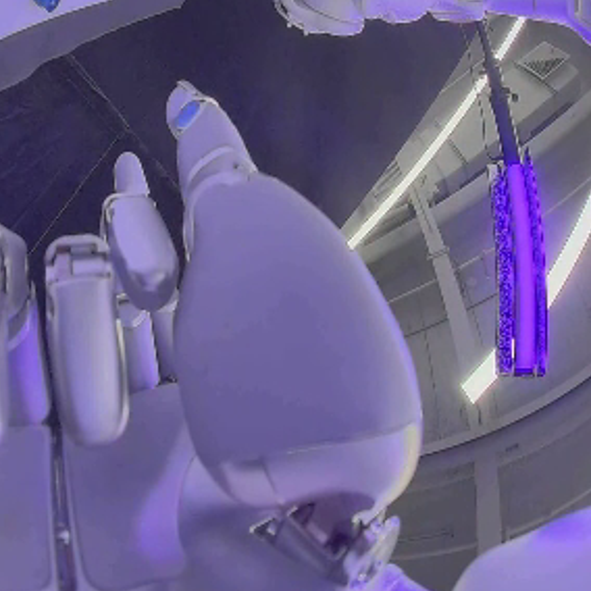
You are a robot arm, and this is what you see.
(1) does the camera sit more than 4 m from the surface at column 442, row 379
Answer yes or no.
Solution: no
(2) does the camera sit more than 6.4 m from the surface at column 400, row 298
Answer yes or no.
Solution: no
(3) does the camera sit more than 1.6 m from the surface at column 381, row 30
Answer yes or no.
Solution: no
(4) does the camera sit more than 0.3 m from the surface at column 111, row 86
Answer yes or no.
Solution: yes
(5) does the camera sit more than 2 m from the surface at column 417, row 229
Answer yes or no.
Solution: yes
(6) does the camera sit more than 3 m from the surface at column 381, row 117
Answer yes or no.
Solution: no
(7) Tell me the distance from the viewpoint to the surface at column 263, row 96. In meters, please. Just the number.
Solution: 0.98
